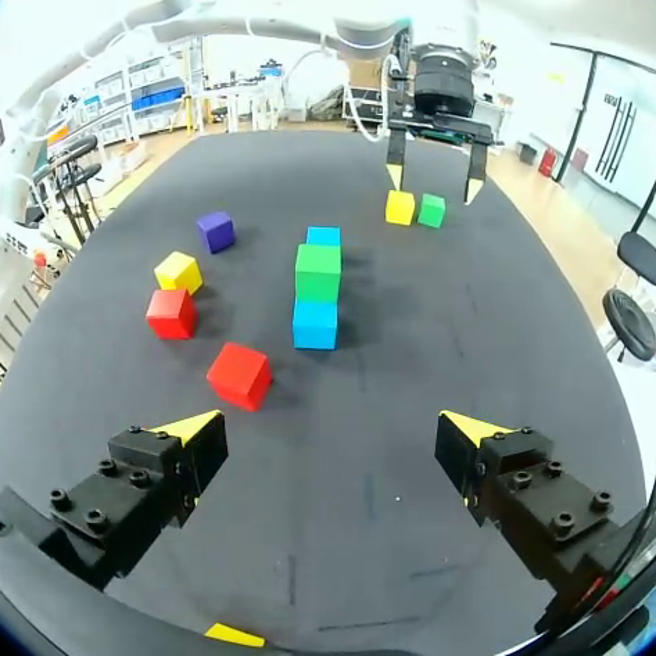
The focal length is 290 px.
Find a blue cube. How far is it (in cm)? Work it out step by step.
Position in the image: (315, 319)
Edges: (313, 349), (316, 302)
Size in the image = sqrt((316 - 313)^2 + (349 - 302)^2) = 47 px
Actual size: about 3.5 cm
Distance = focal length * actual size / size in the image = 290 * 3.5 / 47 = 21.6 cm
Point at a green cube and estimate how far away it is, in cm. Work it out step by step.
Position in the image: (319, 261)
Edges: (318, 246), (318, 301)
Size in the image = 301 - 246 = 55 px
Actual size: about 3.9 cm
Distance = focal length * actual size / size in the image = 290 * 3.9 / 55 = 20.6 cm
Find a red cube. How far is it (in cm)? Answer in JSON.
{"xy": [171, 315], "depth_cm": 19.1}
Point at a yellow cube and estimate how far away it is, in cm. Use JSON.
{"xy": [180, 271], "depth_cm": 22.0}
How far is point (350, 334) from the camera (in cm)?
23.0
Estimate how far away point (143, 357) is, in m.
0.198
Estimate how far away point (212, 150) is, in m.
0.495
